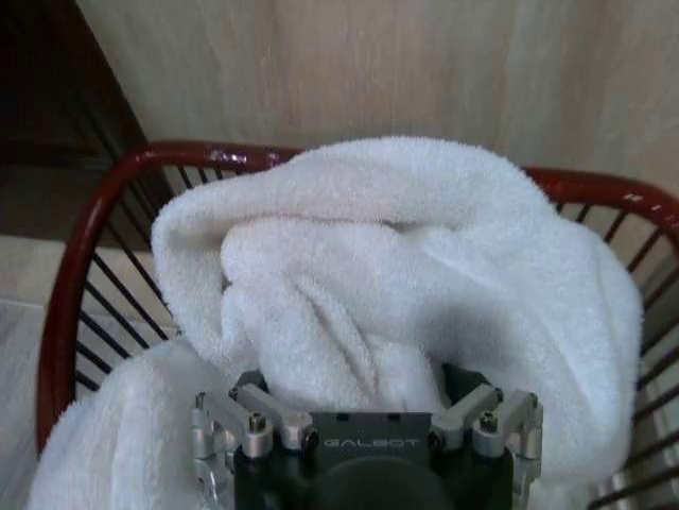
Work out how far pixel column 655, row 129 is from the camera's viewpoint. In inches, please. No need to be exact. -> It's 9in away.
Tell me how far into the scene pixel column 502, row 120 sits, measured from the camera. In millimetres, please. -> The camera is 259mm from pixel column 502, row 120.
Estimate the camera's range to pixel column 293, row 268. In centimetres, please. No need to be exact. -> 19cm or so.
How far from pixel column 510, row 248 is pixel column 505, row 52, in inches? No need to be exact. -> Best guess: 4in.
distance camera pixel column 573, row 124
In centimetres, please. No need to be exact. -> Pixel column 573, row 124 sits about 25cm away.
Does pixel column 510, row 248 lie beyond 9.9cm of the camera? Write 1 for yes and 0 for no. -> 1
